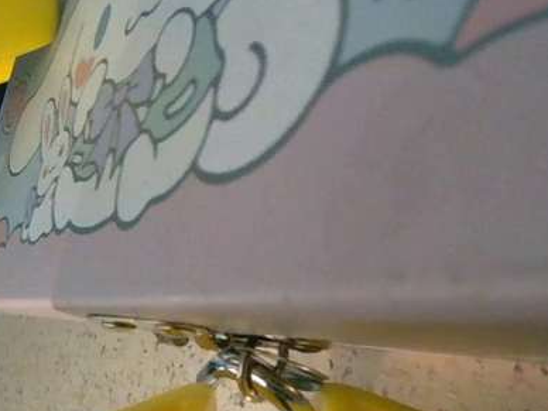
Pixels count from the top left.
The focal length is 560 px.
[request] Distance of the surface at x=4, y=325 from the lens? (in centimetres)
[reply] 36.1 cm
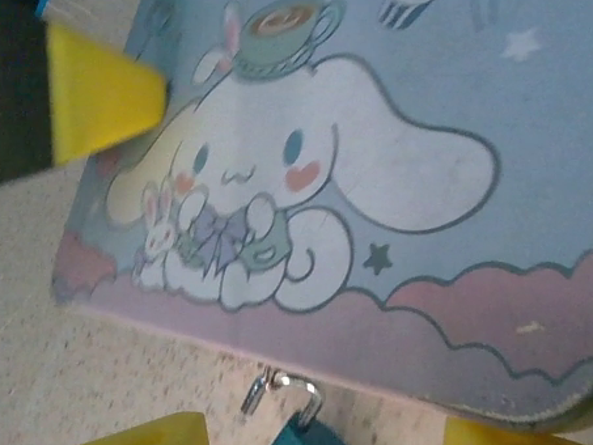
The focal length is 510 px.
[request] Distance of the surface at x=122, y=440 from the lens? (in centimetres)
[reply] 8.0 cm
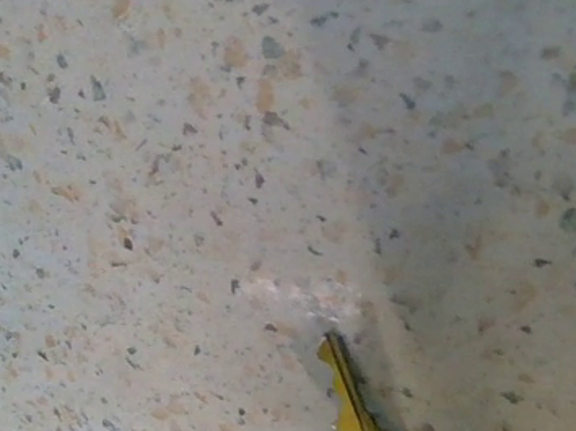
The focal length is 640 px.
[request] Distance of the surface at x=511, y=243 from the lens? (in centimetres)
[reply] 8.0 cm
